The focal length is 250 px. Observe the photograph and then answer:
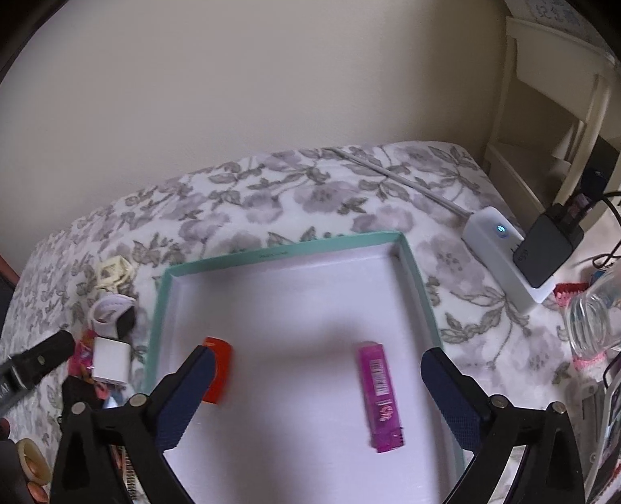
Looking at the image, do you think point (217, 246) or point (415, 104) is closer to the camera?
point (217, 246)

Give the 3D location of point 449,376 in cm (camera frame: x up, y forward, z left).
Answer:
(-4.4, 7.1, -5.0)

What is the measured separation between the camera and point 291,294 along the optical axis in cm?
21.5

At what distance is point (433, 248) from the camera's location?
8.99 inches

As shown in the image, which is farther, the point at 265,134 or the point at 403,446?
the point at 265,134

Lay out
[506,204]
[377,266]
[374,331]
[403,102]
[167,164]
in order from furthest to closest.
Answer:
[167,164] → [403,102] → [506,204] → [377,266] → [374,331]

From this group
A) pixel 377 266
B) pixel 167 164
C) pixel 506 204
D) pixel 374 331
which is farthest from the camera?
pixel 167 164

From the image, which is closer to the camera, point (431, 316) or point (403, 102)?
point (431, 316)

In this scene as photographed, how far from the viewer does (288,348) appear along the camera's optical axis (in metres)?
0.19

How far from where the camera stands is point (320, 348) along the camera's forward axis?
182 mm

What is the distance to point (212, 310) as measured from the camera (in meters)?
0.22

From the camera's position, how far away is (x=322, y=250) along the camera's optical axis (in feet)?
0.72

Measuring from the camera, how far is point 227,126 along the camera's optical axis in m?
0.35

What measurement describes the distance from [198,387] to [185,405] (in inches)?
0.43

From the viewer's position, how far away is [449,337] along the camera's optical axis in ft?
0.57

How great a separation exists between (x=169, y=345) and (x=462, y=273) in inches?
11.34

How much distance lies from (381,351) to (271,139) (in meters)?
0.35

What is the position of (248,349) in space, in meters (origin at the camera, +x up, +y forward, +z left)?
(-0.079, 0.189, 0.052)

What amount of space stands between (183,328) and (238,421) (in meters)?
0.10

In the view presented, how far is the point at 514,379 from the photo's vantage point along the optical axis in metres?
0.14

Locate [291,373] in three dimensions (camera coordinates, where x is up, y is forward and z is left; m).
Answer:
(-0.092, 0.172, 0.015)

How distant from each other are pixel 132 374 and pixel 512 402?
1.173ft

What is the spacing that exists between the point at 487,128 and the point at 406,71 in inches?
7.76
